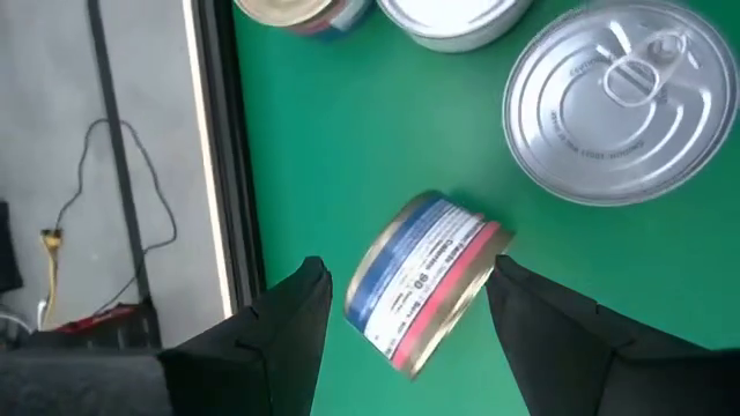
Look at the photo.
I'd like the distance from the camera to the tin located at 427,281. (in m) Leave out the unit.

0.142

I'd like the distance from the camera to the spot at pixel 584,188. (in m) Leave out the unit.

0.166

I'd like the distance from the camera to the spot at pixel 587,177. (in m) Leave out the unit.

0.166

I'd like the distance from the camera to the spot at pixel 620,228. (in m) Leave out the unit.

0.191

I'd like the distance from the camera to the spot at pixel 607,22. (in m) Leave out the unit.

0.156

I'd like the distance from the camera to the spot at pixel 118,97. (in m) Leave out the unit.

1.506

